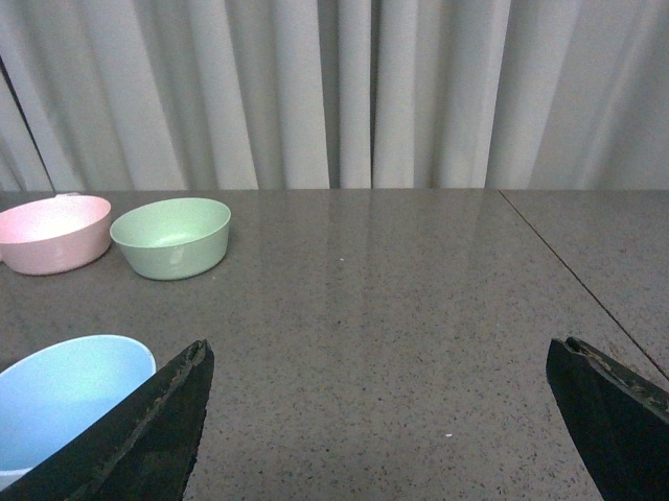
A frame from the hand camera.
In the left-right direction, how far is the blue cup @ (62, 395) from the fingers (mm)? Left: 150 millimeters
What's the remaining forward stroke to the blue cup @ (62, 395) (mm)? 72 millimeters
